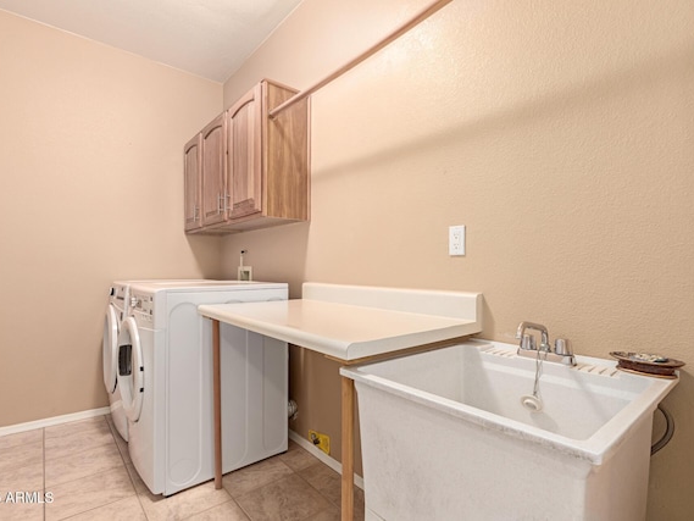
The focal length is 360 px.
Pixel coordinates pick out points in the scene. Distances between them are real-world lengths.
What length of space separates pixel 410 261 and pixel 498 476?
0.97 metres

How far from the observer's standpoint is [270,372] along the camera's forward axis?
1.95 metres

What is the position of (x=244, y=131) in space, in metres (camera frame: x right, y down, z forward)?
(-0.58, -0.74, 2.09)

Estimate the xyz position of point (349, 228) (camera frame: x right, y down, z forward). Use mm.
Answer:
(14, -159, 1823)

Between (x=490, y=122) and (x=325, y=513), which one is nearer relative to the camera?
(x=490, y=122)

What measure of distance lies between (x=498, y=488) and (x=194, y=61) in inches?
128

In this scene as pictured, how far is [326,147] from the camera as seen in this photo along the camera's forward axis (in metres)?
1.97

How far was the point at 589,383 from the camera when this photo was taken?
35.8 inches

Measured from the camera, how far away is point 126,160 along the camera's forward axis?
2.73 m

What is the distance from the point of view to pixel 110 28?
2.43m

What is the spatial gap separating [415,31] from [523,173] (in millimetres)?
806

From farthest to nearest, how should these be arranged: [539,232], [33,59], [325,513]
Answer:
[33,59]
[325,513]
[539,232]

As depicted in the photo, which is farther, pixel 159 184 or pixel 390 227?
pixel 159 184

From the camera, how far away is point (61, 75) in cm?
249

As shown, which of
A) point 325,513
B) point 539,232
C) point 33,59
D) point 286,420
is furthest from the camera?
point 33,59

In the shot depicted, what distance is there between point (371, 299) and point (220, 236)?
6.69ft

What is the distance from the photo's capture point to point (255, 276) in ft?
8.69

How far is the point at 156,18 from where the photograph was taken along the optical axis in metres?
2.31

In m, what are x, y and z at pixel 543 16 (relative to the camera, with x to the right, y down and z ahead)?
(0.61, -0.75, 1.10)

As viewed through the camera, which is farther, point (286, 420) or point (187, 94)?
point (187, 94)

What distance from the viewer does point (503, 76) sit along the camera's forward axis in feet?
3.95

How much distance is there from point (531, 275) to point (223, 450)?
1618 millimetres

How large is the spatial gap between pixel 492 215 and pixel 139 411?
175 centimetres
